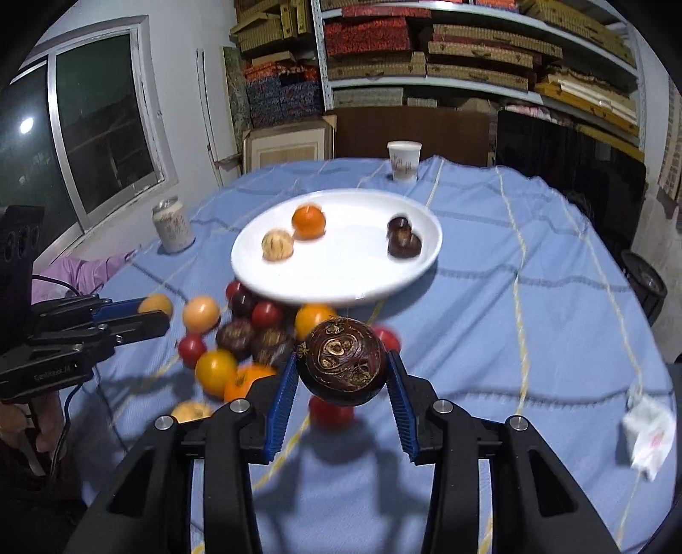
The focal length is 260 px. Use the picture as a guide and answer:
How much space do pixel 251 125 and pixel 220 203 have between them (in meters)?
1.398

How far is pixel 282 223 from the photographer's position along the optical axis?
1.235 feet

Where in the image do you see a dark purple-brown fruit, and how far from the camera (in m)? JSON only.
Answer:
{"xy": [343, 362], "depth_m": 0.105}

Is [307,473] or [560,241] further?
[560,241]

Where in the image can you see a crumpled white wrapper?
(650,428)

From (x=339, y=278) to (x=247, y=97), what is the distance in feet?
5.938

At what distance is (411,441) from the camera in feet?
0.221

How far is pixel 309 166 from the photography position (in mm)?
679

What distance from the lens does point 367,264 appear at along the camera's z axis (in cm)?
29.8

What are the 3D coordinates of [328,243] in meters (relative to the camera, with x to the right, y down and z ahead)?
(-0.019, -0.062, 0.340)

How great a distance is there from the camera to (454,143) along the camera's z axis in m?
1.085

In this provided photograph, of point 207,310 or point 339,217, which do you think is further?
point 339,217

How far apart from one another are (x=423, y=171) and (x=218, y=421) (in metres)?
0.637

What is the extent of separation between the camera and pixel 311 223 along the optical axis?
331 millimetres

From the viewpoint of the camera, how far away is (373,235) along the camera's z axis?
0.345 metres

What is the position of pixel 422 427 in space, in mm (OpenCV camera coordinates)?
(25, 42, 71)

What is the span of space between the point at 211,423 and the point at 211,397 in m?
0.152

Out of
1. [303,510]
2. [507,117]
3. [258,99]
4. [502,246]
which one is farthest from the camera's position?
[258,99]

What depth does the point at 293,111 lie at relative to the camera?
4.428ft
